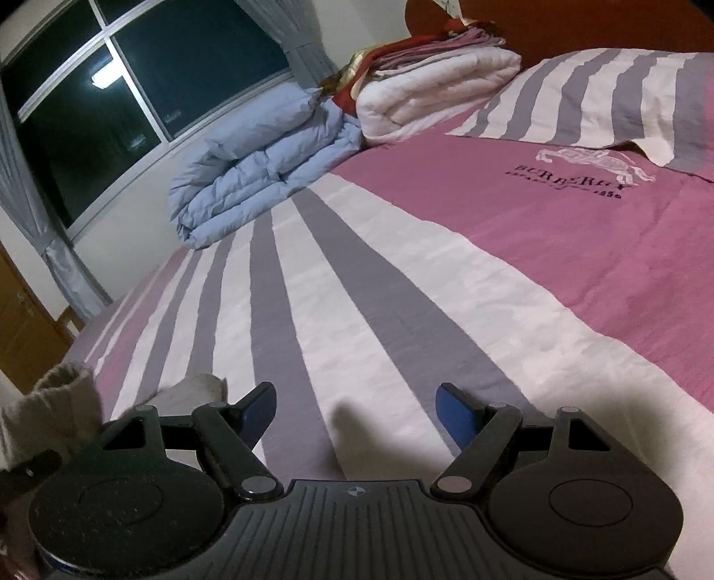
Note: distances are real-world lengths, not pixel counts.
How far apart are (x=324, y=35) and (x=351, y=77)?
113.6 centimetres

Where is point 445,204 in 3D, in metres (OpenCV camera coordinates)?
(0.104, -0.122, 0.365)

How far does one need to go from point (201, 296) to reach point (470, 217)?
424mm

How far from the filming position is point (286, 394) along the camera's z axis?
23.9 cm

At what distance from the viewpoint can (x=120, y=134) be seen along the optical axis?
4.229ft

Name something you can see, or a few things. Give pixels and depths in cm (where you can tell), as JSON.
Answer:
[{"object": "pants", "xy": [54, 412]}, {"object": "striped pillow", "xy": [603, 98], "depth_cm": 29.6}, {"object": "window", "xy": [133, 90]}]

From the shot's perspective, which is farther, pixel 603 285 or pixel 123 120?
pixel 123 120

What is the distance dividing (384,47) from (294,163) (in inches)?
15.62

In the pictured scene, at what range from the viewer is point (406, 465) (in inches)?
6.20

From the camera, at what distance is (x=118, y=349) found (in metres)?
0.56

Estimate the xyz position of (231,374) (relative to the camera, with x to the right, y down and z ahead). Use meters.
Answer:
(-0.118, 0.063, 0.296)

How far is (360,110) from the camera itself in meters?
0.73

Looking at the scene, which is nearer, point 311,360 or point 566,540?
point 566,540

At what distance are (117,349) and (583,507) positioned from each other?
768 mm

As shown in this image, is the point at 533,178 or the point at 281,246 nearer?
the point at 533,178

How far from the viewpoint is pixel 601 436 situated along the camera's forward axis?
62 millimetres

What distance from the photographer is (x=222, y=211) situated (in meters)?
0.79

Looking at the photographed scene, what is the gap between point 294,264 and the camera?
41.8 cm
